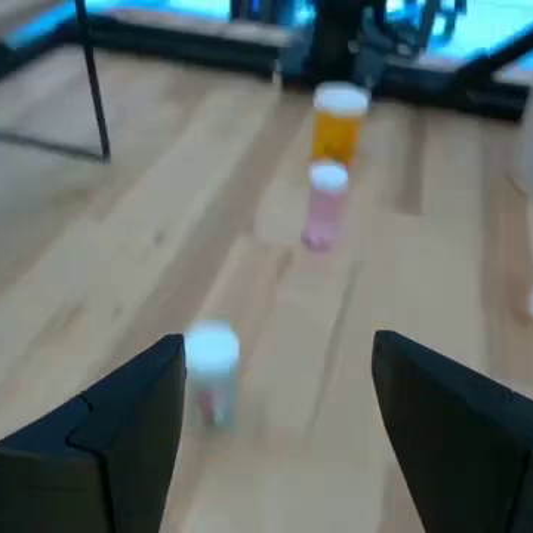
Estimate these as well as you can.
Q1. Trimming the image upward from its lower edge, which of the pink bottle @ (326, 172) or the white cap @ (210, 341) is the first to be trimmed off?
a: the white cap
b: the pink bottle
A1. a

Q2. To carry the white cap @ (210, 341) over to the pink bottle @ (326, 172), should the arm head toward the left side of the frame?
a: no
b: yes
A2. a

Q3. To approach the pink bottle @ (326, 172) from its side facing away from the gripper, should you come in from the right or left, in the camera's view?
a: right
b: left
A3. a

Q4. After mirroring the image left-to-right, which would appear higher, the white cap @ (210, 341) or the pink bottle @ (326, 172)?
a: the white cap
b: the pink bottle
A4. b

